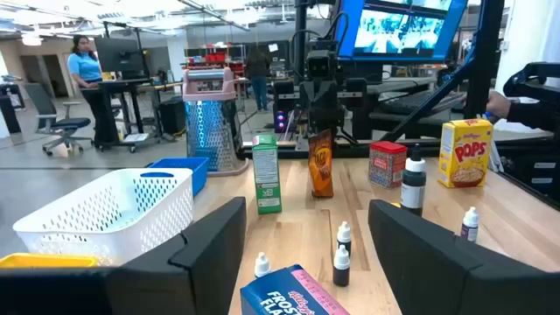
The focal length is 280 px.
The arm brings its fingertips to the blue carton @ column 284, row 292 by translating the gripper 0.9 cm left, 7.0 cm down and 2.9 cm forward.
